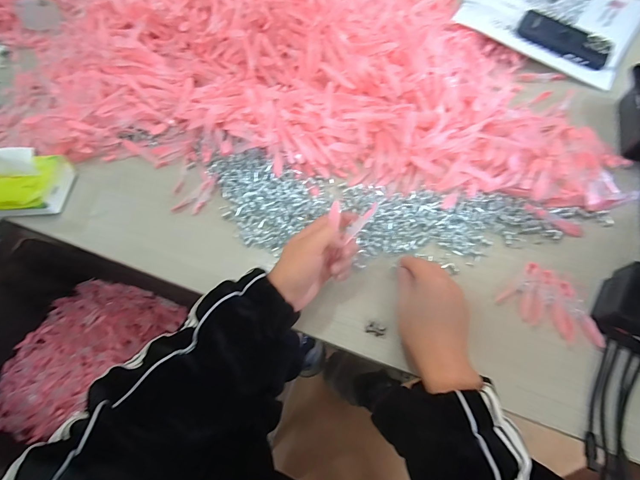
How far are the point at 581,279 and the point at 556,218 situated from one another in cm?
8.5

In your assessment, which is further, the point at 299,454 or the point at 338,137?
the point at 299,454

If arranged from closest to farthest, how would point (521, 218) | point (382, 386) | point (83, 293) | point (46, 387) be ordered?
point (521, 218) → point (382, 386) → point (46, 387) → point (83, 293)

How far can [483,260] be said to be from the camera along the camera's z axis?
450mm

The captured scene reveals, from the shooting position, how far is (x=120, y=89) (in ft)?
1.799

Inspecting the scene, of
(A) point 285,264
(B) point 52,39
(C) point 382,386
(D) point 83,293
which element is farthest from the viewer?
(D) point 83,293

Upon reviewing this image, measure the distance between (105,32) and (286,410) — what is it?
1.042 m

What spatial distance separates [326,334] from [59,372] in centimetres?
91.4

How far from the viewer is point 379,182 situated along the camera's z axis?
1.645 ft

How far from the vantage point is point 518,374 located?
395 mm

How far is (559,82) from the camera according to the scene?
1.966ft

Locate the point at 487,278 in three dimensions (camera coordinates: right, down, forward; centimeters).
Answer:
(21.0, 4.7, 44.0)

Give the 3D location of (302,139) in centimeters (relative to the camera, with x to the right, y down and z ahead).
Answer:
(-2.9, -15.9, 51.4)

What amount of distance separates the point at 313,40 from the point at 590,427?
624 millimetres

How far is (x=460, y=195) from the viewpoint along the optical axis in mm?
479

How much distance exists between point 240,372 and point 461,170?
0.401 metres

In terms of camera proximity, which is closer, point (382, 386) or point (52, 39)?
point (382, 386)

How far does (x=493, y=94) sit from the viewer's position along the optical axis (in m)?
0.533

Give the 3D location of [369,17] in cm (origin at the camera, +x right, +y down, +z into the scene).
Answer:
(8.5, -39.1, 57.1)

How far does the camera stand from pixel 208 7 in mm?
577

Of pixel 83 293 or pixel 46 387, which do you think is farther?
pixel 83 293

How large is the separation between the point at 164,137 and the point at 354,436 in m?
0.942

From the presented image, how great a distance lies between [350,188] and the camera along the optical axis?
50.1 centimetres
